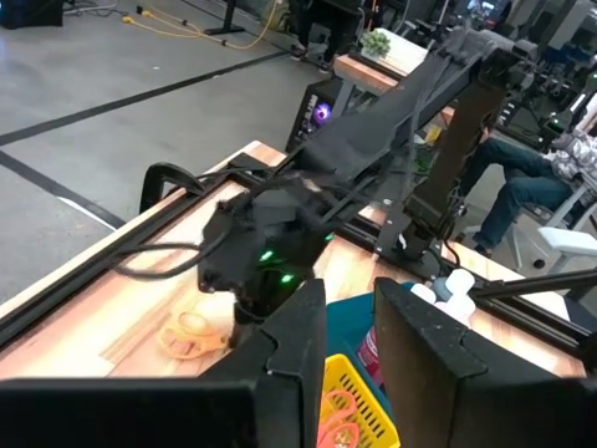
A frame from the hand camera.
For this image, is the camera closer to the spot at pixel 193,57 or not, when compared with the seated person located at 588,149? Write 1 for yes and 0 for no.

0

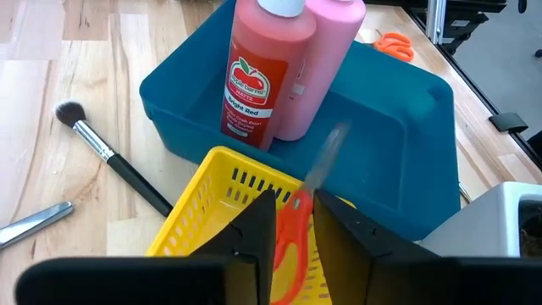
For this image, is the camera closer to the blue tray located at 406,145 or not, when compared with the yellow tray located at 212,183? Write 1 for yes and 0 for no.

0

